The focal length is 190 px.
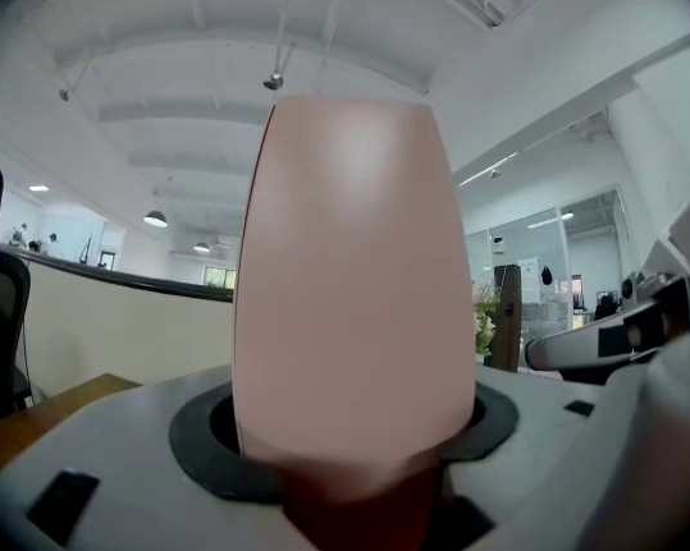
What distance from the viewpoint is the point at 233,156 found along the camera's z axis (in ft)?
9.705

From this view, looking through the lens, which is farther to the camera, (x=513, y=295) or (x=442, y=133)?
(x=442, y=133)

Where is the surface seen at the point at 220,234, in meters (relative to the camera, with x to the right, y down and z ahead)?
(-3.743, -1.193, 5.170)

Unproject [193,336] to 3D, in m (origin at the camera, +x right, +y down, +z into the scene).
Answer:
(-0.385, 0.162, 0.415)

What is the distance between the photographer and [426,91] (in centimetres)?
165.2

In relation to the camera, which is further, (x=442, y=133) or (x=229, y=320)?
(x=442, y=133)

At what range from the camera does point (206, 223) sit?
4.720 meters

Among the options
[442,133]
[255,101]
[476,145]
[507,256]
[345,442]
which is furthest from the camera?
[507,256]

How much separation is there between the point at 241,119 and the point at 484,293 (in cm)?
366.5

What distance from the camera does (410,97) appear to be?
179.3 cm

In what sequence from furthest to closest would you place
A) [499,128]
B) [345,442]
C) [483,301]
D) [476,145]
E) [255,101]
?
[255,101] > [476,145] > [499,128] > [483,301] > [345,442]

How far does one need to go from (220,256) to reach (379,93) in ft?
18.580

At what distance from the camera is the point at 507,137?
929mm

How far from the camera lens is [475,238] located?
318.7 cm

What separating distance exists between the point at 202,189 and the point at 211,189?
0.757 feet

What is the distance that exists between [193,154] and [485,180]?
5.380 metres

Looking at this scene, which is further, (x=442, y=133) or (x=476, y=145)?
(x=442, y=133)

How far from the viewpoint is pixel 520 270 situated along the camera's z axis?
3.483 feet

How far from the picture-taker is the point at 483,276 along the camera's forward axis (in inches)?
119.84

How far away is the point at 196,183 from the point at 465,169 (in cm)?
492.5

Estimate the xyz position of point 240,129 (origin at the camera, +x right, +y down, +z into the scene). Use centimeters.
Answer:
(-173.8, -235.5, 243.9)

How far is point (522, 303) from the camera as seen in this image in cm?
231.7

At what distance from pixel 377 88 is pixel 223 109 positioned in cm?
226.1
